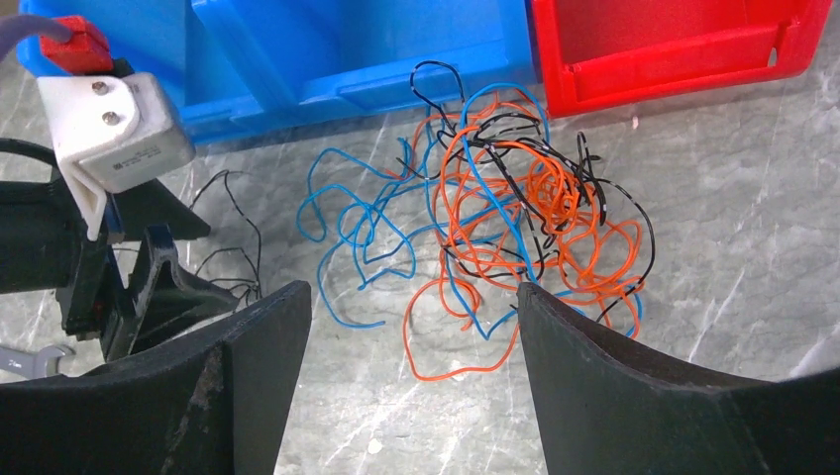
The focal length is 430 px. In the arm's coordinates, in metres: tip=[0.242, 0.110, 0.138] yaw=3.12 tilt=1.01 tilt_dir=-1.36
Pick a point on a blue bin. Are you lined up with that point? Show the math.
Blue bin: pixel (266, 64)
Where the gripper would land, going straight down: (490, 284)
Offset right in the image ≈ -0.108 m
Offset up in the image ≈ 0.123 m
Image right, in the arm's axes = (cos(yaw), sin(yaw)) = (cos(3.12), sin(3.12)) = (-1.000, 0.022)
Image up, in the arm's axes = (-sin(yaw), cos(yaw)) = (-0.022, -1.000)
Move = offset right · image right + offset up · image up = -0.108 · (-1.000, 0.022) + 0.123 · (-0.022, -1.000) = (0.105, -0.125) m
Goal = tip + move = (0.242, 0.110) + (0.105, -0.125) = (0.347, -0.015) m
Distance to move = √(0.105² + (-0.125)²) = 0.163 m
Lined up (within 0.02 m)? 0.163 ≥ 0.02, so no
